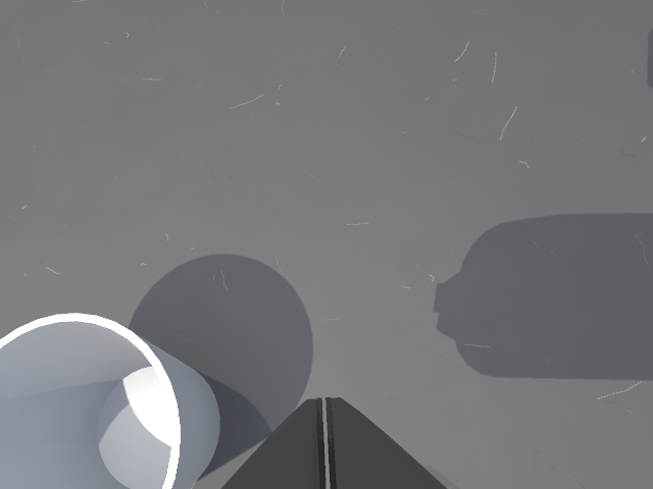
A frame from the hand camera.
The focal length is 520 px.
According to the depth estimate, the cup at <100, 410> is 25.4 centimeters from the camera.
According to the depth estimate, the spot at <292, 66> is 29.4 centimeters from the camera.
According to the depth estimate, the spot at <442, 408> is 23.6 centimeters from the camera.
